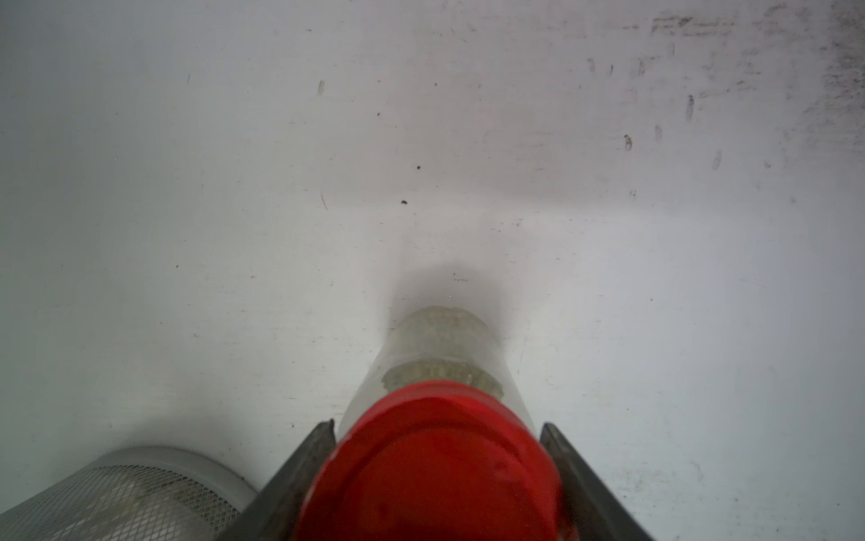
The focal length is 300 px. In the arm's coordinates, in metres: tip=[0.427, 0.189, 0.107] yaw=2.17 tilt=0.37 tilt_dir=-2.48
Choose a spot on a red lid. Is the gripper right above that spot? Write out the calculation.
Red lid: at (452, 492)
Spot straight below the gripper: (437, 441)
Offset right in the picture ~ 0.004 m
Offset up in the picture ~ 0.007 m (measured parallel to the ground, though from here the point appears below the landing spot)
Picture right, in the arm's axes = (cos(yaw), sin(yaw)) = (cos(2.17), sin(2.17)) = (-0.564, 0.826)
Picture up, in the arm's axes = (-sin(yaw), cos(yaw)) = (-0.826, -0.564)
Move = offset right * picture right + offset up * picture up = 0.004 * (-0.564, 0.826) + 0.007 * (-0.826, -0.564) = (-0.008, -0.001) m
Target = tip + move = (0.427, 0.189) + (-0.008, -0.001) = (0.419, 0.188) m
Distance to move = sqrt((-0.008)**2 + (-0.001)**2) = 0.008 m
Lined up (within 0.02 m)? 0.008 < 0.02, so yes
